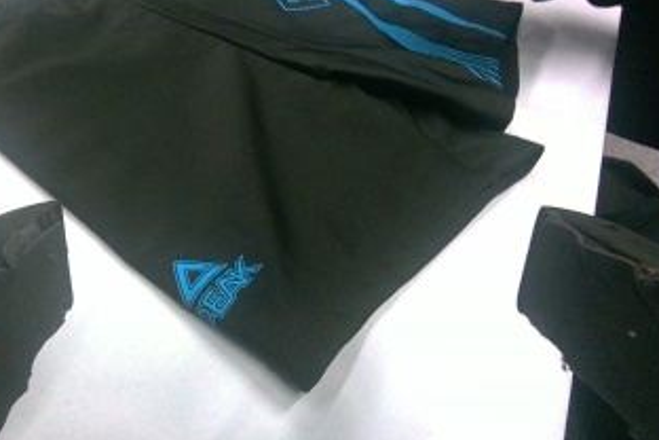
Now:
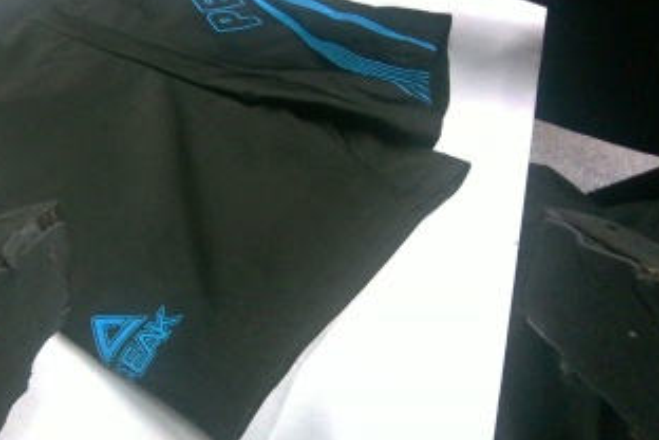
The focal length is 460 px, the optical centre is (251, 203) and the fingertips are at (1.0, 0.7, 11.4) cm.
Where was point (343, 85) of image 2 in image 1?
[413, 65]
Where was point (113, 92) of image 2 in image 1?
[186, 60]
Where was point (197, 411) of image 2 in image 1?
[275, 354]
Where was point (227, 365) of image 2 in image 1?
[304, 313]
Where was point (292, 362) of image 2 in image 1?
[368, 316]
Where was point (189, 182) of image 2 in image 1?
[262, 147]
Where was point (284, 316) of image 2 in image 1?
[357, 276]
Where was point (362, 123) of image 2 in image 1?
[432, 103]
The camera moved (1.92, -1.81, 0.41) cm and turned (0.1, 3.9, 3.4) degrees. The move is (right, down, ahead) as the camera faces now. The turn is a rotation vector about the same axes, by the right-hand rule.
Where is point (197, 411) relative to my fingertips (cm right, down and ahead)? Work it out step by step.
Same point in image 1: (275, 354)
Lens distortion: small
Corrected for the turn = (275, 354) rotated by (-0.1, -3.9, -3.4) degrees = (253, 354)
Parallax in y = 354 - 411 = -57 px
Pixels from centre = 354 - 203 = 151 px
Depth = (focal length · move down - pixels from centre · move ahead) / parallax = (460 · (-1.81) - 151 · 0.41) / (-57) = (-832.6 - 61.91) / (-57) = -894.51 / (-57) = 15.7 cm
Right of the camera = (x - centre x) · depth / focal length = (197 - 251) · 15.7 / 460 = -1.8 cm
Down from the camera = (y - centre y) · depth / focal length = (411 - 203) · 15.7 / 460 = 7.1 cm
From the fingertips = (right, down, depth) - fingertips = (-1.8, 7.1, 15.7) - (1.0, 0.7, 11.4) = (-2.8, 6.4, 4.3) cm
Between the fingers? no
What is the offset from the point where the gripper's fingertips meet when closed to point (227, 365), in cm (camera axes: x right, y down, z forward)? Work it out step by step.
Same point in image 1: (304, 313)
Lens distortion: small
Corrected for the turn = (304, 313) rotated by (-0.1, -3.9, -3.4) degrees = (279, 311)
Parallax in y = 311 - 365 = -54 px
Pixels from centre = 311 - 203 = 108 px
Depth = (focal length · move down - pixels from centre · move ahead) / parallax = (460 · (-1.81) - 108 · 0.41) / (-54) = (-832.6 - 44.28) / (-54) = -876.88 / (-54) = 16.2 cm
Right of the camera = (x - centre x) · depth / focal length = (227 - 251) · 16.2 / 460 = -0.8 cm
Down from the camera = (y - centre y) · depth / focal length = (365 - 203) · 16.2 / 460 = 5.7 cm
From the fingertips = (right, down, depth) - fingertips = (-0.8, 5.7, 16.2) - (1.0, 0.7, 11.4) = (-1.8, 5.0, 4.8) cm
Between the fingers? no
